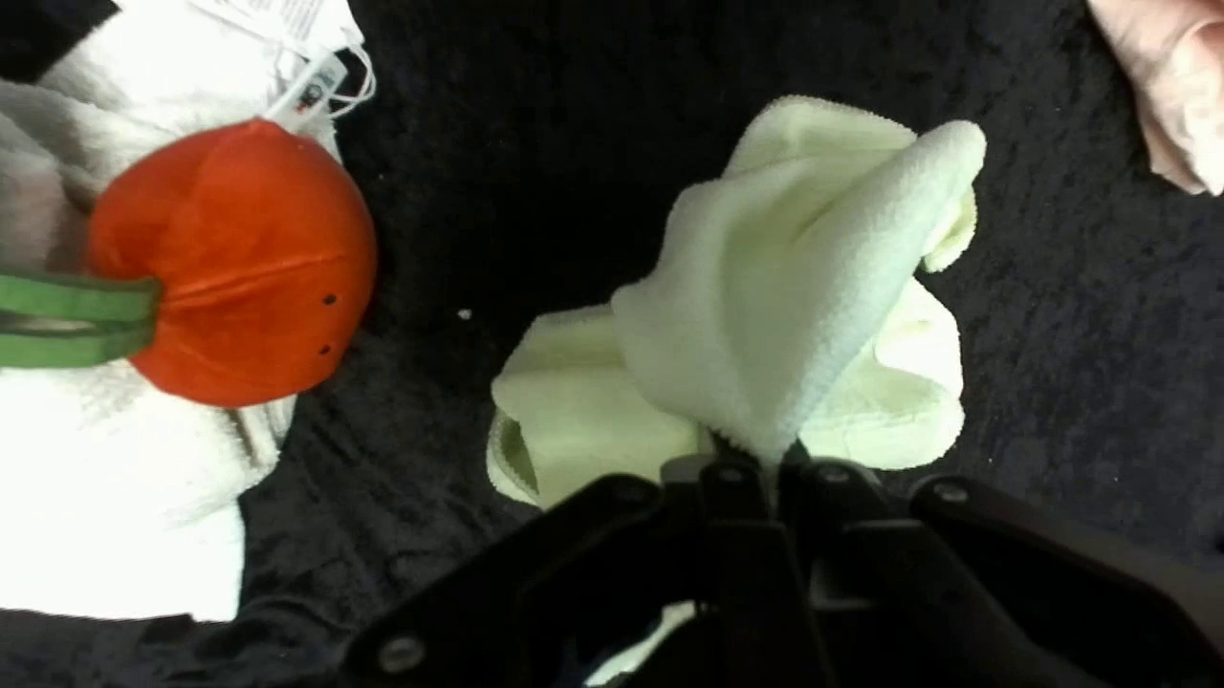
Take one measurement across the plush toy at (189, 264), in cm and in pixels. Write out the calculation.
Real size: about 7.3 cm
Opposite edges: (165, 391), (216, 129)
Size in the image = sqrt((216 - 165)^2 + (391 - 129)^2) = 267 px
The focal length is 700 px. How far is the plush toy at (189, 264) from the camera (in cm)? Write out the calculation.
Depth = focal length * real size / size in the image = 700 * 7.3 / 267 = 19.1 cm
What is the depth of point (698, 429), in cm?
15.7
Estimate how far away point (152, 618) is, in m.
0.297
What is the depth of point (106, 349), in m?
0.168
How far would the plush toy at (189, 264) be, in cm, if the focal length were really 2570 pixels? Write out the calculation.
Depth = focal length * real size / size in the image = 2570 * 7.3 / 267 = 70.3 cm
